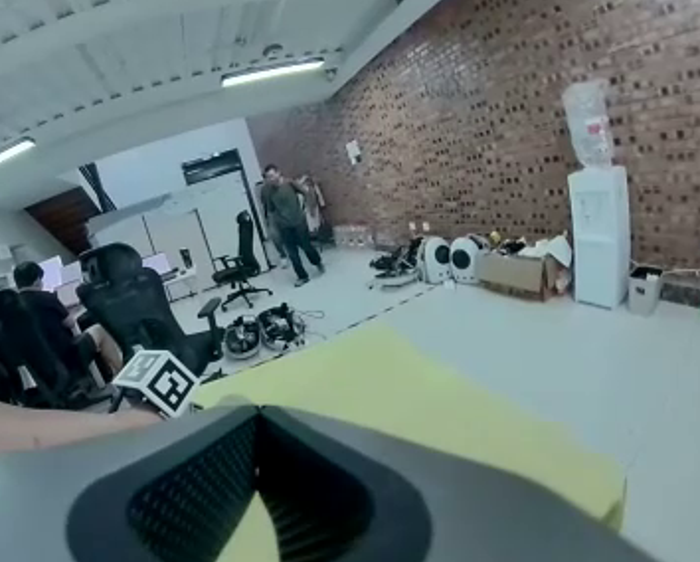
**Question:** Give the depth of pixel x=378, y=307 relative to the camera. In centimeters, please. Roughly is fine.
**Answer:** 265

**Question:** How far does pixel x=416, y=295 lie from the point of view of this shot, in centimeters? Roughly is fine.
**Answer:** 270

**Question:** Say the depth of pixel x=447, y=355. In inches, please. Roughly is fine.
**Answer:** 71

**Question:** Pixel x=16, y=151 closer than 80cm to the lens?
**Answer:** no

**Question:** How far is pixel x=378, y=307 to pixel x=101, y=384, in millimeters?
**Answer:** 2540

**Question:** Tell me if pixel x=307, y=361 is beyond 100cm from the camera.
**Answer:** no

